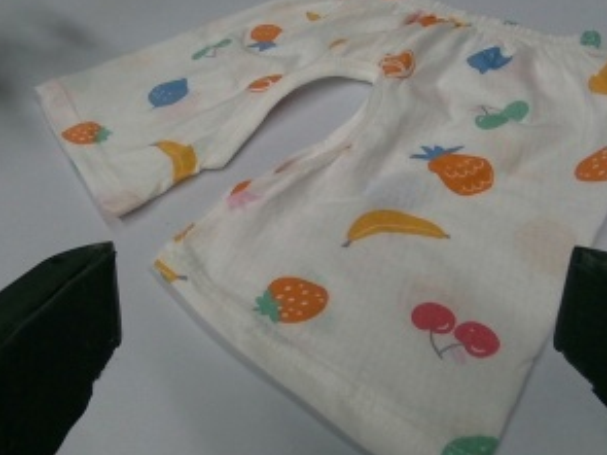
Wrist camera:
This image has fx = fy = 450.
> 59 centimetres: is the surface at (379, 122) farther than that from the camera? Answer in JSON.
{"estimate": false}
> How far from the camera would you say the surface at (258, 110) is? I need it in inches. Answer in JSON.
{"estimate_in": 10.4}
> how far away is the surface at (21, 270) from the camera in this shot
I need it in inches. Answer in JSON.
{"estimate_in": 8.6}
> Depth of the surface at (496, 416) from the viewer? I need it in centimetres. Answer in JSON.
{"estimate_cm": 15.5}
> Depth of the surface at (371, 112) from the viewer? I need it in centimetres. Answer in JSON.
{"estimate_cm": 25.0}
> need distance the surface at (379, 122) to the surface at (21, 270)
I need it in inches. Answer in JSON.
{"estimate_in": 7.8}
